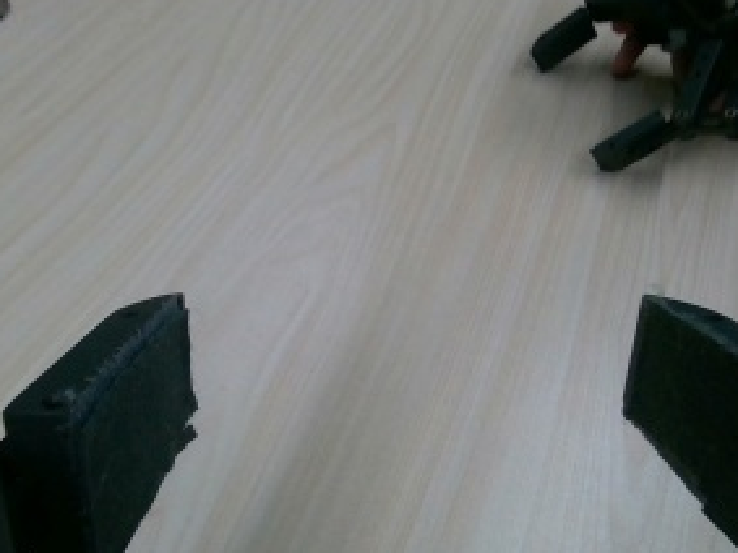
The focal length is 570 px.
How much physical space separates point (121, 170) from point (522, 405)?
0.765 feet

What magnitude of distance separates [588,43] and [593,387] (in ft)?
0.793

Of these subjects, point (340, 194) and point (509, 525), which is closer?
point (509, 525)

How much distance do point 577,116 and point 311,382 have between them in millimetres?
249

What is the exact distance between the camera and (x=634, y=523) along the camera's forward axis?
0.225m

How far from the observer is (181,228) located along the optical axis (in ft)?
0.921

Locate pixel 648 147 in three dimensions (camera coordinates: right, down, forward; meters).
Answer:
(0.155, -0.072, 0.318)

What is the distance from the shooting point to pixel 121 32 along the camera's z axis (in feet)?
1.191

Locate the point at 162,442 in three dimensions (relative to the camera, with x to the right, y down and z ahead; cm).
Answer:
(-3.0, 2.4, 8.2)

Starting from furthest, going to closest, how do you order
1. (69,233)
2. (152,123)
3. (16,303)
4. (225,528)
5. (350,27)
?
(350,27)
(152,123)
(69,233)
(16,303)
(225,528)

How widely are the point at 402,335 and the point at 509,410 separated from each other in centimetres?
5.7

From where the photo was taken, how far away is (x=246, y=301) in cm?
26.1

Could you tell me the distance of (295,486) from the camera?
0.217m

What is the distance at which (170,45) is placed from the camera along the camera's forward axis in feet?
1.183

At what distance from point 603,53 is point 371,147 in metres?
0.203

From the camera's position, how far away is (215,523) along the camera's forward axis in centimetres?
20.7

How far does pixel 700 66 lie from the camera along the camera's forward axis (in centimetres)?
30.7

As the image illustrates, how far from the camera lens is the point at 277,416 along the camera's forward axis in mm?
232

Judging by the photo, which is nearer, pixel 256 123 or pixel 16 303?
pixel 16 303

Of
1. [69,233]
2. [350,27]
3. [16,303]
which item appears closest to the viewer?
[16,303]

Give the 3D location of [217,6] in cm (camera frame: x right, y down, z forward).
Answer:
(-10.4, -18.5, 39.0)

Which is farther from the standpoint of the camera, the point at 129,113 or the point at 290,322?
the point at 129,113

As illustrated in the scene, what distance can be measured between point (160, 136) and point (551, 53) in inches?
10.00
